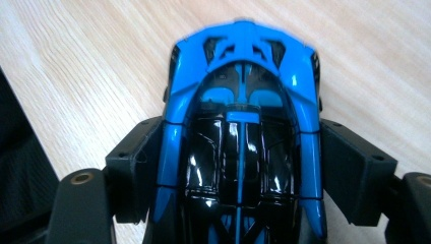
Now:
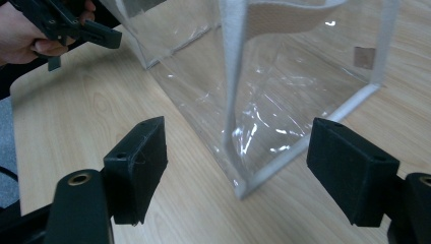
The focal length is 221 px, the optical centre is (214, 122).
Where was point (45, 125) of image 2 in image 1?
out of view
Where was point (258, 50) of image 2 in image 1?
out of view
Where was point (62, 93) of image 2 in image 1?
out of view
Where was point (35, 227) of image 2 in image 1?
on the gripper
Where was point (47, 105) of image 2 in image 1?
out of view
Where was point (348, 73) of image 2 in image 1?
out of view
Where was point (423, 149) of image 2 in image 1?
out of view
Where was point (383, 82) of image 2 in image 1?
out of view
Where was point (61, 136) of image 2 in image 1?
out of view
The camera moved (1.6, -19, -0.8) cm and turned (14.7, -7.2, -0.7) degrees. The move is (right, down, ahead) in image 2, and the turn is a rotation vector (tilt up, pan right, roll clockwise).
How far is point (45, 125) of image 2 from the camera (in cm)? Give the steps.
Match in image 1: out of view, so can't triangulate
Estimated depth ~ 31.2 cm
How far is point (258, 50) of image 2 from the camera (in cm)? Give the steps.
Match in image 1: out of view, so can't triangulate
Estimated depth ~ 32.1 cm
